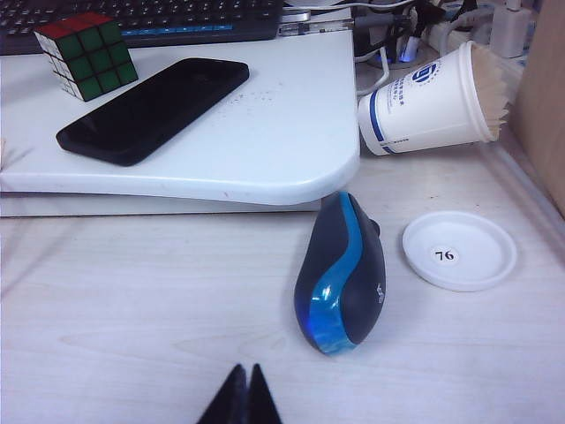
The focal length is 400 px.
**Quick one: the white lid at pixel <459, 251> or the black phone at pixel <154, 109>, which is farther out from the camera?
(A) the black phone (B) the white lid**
(A)

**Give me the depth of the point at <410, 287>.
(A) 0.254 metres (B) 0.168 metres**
(A)

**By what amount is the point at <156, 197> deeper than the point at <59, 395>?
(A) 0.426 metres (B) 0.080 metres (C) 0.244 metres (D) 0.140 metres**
(B)

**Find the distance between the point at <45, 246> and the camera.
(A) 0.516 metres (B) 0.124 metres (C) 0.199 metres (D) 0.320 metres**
(D)

